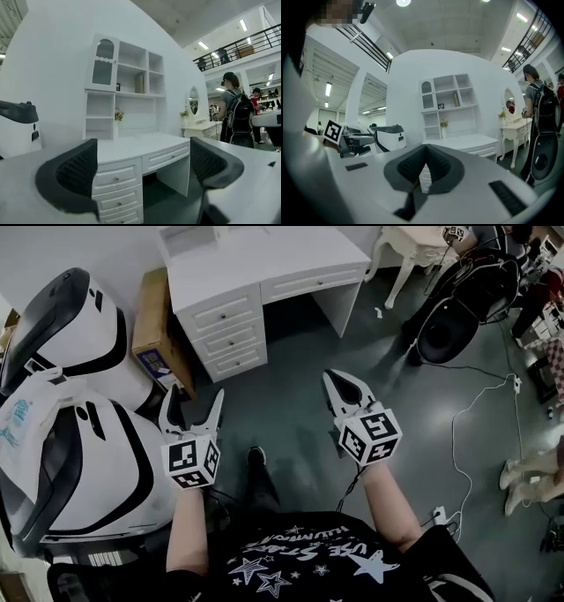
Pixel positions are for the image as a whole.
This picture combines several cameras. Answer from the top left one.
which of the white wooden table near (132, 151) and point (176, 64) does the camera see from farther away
point (176, 64)
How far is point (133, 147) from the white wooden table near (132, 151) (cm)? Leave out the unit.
8
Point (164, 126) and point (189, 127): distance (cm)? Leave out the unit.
67
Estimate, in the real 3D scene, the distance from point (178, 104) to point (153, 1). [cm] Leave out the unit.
525
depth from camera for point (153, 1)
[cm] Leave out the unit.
304
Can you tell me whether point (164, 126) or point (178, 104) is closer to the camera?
point (164, 126)
